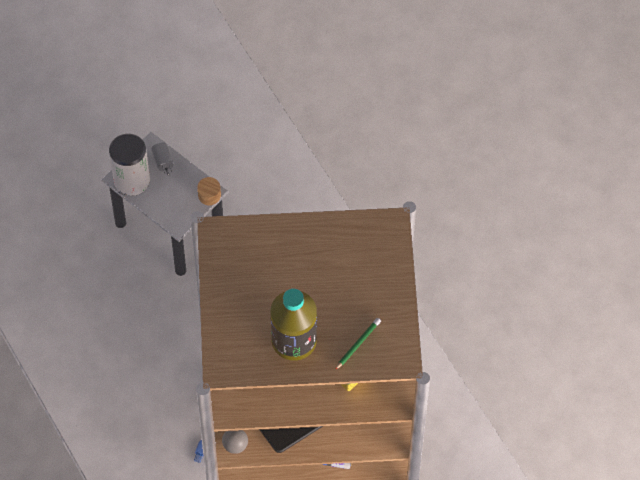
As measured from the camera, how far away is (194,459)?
4.262m

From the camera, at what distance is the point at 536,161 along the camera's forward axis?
18.245 feet

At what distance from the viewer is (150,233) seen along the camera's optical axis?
176.29 inches

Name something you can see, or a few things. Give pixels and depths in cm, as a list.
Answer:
- cylinder [209, 191]: 428.9 cm
- can [129, 164]: 421.4 cm

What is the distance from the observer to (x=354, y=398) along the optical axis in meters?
3.783

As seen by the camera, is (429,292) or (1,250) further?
(429,292)

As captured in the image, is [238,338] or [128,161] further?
[128,161]

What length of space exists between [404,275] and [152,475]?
796mm

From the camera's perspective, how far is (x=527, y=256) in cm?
544.9

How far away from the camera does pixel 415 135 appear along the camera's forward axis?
18.346ft

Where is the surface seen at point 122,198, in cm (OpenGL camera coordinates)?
(-36.5, 7.7, -439.6)

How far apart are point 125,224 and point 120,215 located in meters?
0.047

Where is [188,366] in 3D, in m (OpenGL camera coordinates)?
(-0.241, -0.232, -4.355)

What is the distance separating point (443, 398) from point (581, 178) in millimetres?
1345

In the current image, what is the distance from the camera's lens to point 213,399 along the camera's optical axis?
3782 millimetres

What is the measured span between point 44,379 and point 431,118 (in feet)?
5.182

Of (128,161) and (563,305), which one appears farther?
(563,305)

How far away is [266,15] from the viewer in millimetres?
5741
